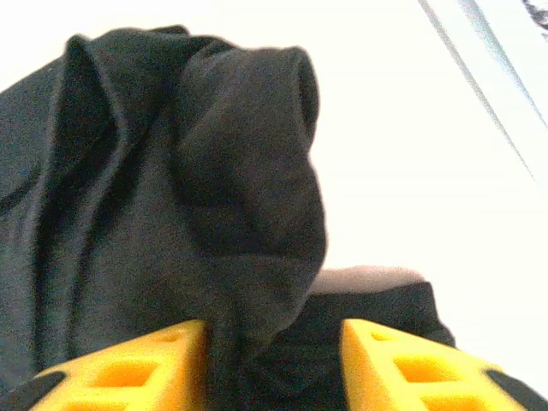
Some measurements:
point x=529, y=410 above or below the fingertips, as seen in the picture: below
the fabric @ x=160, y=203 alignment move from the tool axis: left by 1.4 inches; up by 1.2 inches
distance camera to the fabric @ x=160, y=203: 4.0 inches
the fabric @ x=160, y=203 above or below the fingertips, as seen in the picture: above
